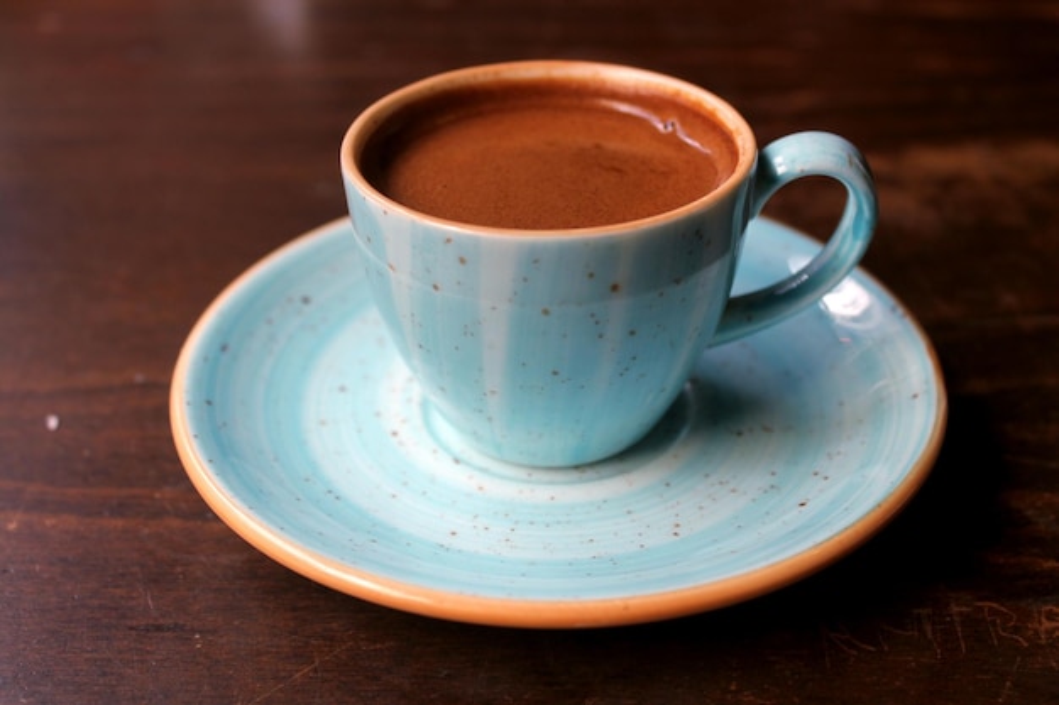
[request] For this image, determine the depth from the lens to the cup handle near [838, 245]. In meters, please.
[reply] 0.269 meters
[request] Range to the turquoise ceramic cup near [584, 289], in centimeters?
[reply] 23.8 centimeters
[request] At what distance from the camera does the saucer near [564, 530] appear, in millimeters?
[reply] 252 millimeters
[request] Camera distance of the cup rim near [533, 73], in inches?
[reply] 11.2 inches
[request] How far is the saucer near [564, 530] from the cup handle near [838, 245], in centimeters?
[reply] 6.4 centimeters
